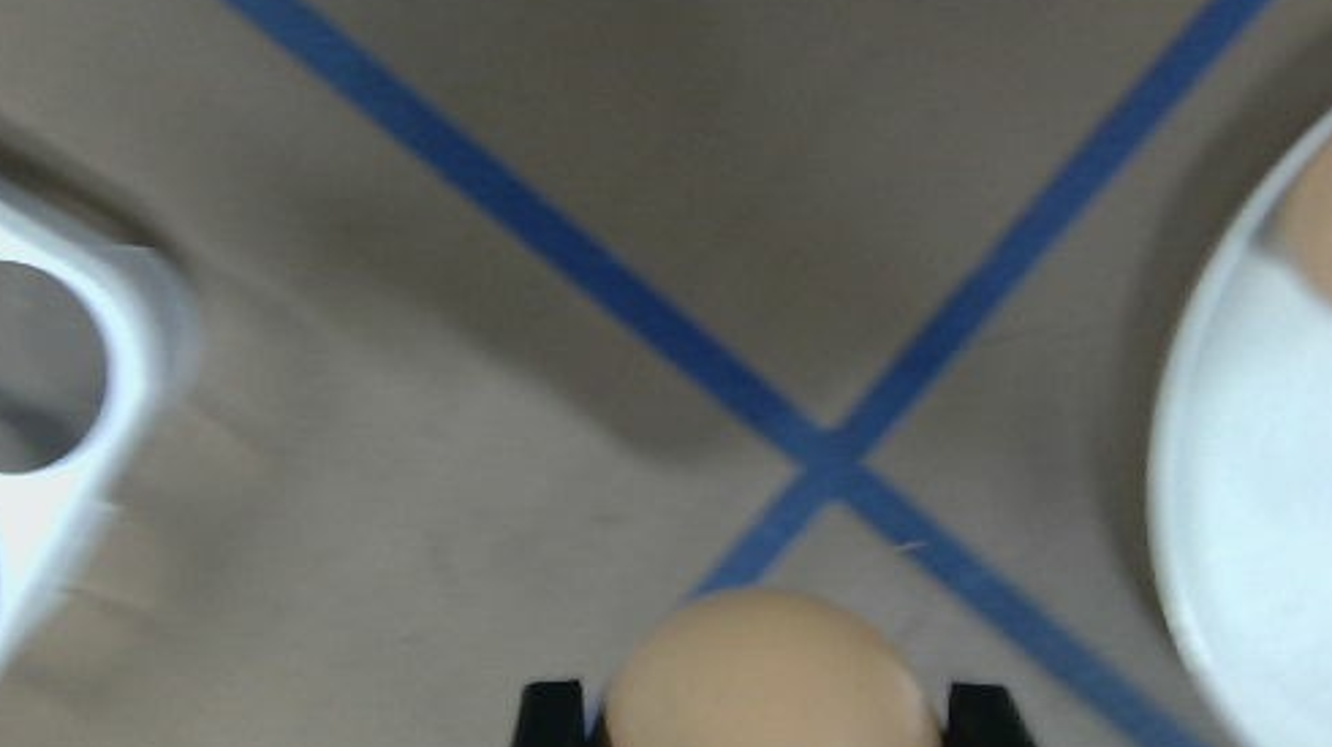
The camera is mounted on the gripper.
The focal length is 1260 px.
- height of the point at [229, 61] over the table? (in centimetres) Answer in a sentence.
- It's 0.0 centimeters up.
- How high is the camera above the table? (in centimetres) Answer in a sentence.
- It's 25.8 centimeters up.
